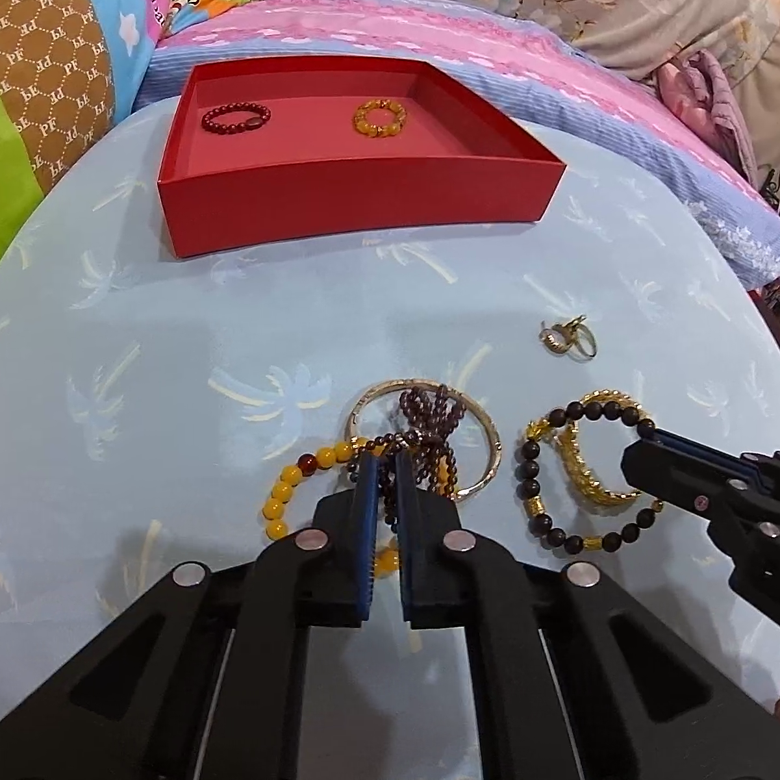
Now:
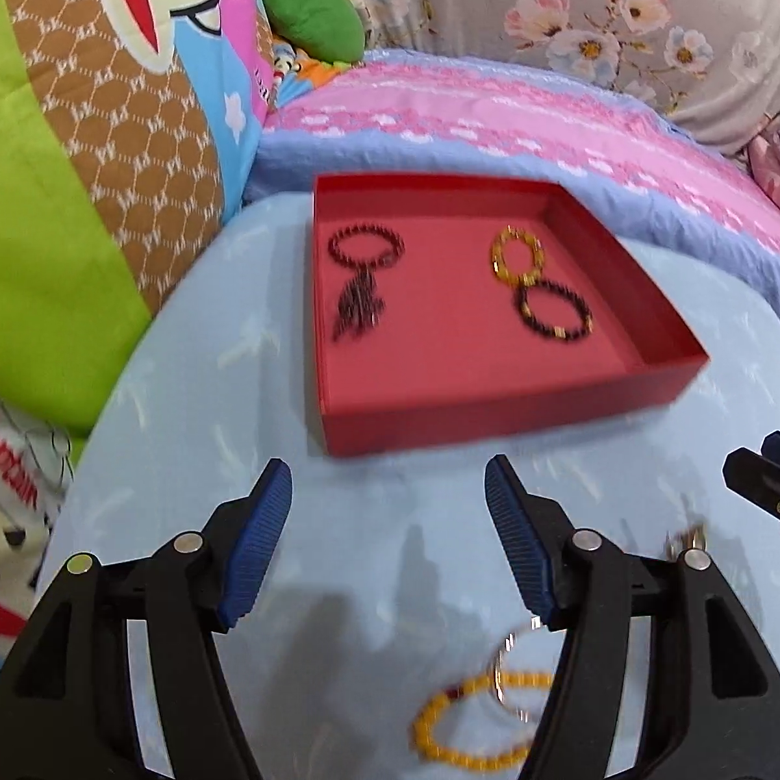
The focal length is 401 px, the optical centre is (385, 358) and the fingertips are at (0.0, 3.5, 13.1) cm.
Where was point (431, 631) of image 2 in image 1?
[266, 400]
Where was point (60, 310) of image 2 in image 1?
out of view
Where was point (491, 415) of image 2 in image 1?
[328, 200]
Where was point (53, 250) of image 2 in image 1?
out of view
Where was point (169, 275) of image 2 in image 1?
[61, 161]
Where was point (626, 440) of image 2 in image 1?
[483, 241]
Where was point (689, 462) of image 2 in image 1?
[563, 271]
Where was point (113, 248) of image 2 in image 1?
[14, 131]
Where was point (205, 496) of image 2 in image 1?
[63, 307]
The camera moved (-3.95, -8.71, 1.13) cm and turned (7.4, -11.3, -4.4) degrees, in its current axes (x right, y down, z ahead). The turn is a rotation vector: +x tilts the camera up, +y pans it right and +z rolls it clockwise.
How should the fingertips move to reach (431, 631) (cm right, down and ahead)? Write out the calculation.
In image 1: (266, 400)
Lens distortion: too large to triangulate
Estimated depth ≈ 14.8 cm
Right of the camera ≈ 2.1 cm
Down from the camera ≈ 12.2 cm
Offset = (right, down, depth) − fingertips = (2.1, 12.2, 14.8) − (0.0, 3.5, 13.1) = (2.1, 8.7, 1.7) cm
If I closed now, would that point be between the fingertips? no
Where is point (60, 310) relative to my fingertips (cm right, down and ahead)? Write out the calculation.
In image 1: out of view, so can't triangulate
Estimated depth ≈ 18.1 cm
Right of the camera ≈ -19.6 cm
Down from the camera ≈ -2.9 cm
Offset = (right, down, depth) − fingertips = (-19.6, -2.9, 18.1) − (0.0, 3.5, 13.1) = (-19.6, -6.4, 5.0) cm
If I closed now, would that point be between the fingertips? no
